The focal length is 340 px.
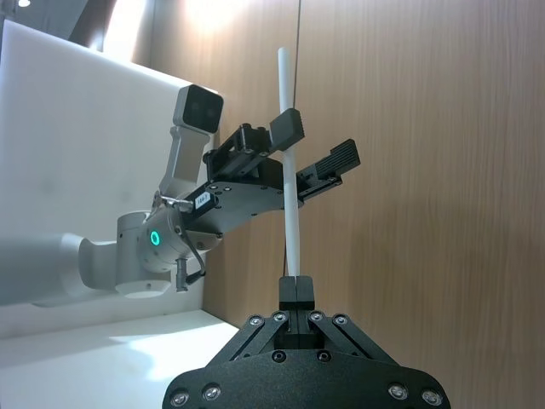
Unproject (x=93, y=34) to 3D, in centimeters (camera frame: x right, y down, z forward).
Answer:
(-119.8, -112.8, 219.4)

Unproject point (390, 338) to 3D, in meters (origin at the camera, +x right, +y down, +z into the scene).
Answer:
(0.200, 0.231, 0.573)

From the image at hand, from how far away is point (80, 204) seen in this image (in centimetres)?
81.5

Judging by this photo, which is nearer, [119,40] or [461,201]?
[461,201]

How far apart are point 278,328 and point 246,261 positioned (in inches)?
30.16

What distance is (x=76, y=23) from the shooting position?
232.2 cm

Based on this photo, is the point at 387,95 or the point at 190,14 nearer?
the point at 387,95

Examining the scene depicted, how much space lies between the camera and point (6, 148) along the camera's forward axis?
71.6 cm

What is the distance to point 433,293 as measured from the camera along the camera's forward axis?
0.523 metres

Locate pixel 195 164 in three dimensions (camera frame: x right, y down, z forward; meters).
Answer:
(-0.081, -0.042, 0.344)

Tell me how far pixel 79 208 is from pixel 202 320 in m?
0.420

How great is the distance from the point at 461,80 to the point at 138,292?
54.0cm

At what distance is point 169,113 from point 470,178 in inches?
31.10

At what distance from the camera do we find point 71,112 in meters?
0.796

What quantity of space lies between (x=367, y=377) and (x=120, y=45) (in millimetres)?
2224

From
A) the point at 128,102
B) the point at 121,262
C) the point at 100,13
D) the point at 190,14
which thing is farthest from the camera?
the point at 100,13

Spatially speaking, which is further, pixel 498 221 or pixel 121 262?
pixel 498 221

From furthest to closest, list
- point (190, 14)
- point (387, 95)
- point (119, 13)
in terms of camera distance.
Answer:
point (119, 13) > point (190, 14) > point (387, 95)

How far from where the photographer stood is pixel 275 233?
0.817 m

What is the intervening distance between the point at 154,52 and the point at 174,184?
1.432 m

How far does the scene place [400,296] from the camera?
0.563 m

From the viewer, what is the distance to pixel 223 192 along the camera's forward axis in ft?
0.768

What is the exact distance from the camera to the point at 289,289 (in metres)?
0.169
